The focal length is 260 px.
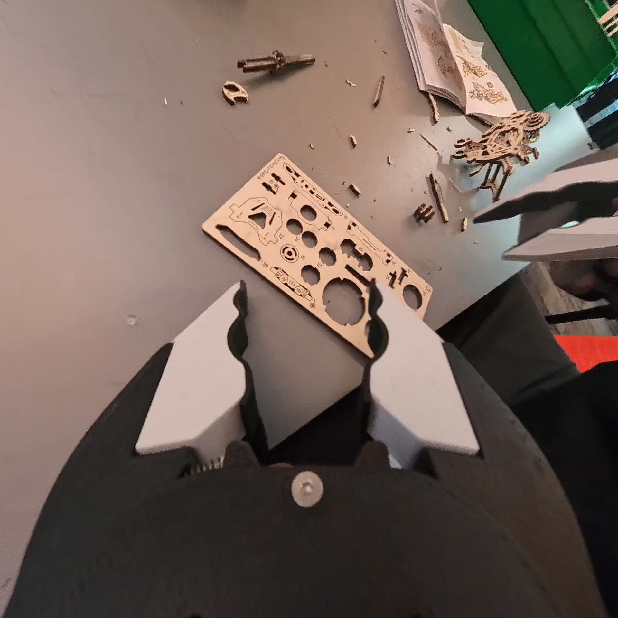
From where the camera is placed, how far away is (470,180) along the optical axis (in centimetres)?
31.2

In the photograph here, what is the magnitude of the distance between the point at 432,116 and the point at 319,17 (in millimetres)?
158

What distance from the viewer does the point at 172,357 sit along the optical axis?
0.084m

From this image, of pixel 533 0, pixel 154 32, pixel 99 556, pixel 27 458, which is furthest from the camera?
pixel 533 0

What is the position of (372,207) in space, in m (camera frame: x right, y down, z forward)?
(0.056, -0.089, 0.227)

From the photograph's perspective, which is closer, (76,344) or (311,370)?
(76,344)

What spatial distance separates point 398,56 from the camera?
0.310 metres

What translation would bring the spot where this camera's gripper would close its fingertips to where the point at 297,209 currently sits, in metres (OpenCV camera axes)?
(-0.008, -0.057, 0.036)

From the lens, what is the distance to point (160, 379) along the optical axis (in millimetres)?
76

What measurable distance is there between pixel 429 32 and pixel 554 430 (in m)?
0.476

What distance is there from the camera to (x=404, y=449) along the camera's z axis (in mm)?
64

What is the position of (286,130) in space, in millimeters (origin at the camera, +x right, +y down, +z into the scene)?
(-18, -142, 206)

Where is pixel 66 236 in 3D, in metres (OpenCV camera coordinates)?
(-0.119, -0.035, 0.127)

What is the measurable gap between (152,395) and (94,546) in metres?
0.032

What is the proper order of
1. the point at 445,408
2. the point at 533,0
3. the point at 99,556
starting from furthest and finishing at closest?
the point at 533,0 > the point at 445,408 > the point at 99,556

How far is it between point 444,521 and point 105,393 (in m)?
0.138

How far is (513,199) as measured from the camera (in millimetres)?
185

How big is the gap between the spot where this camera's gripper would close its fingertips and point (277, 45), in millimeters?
228

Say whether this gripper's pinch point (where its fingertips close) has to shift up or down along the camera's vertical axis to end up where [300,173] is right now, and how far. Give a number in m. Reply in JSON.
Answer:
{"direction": "up", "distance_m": 0.088}

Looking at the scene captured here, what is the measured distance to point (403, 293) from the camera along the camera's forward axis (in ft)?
0.709

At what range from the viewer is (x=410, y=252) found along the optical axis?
0.767 ft

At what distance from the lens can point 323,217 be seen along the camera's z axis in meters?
0.195

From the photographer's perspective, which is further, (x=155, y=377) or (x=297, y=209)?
(x=297, y=209)

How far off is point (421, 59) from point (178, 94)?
0.998 feet

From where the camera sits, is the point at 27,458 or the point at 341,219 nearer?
the point at 27,458

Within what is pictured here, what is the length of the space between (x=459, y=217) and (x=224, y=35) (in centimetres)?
26.8

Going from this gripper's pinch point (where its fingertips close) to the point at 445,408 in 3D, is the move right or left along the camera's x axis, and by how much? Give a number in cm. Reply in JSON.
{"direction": "right", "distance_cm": 3.6}
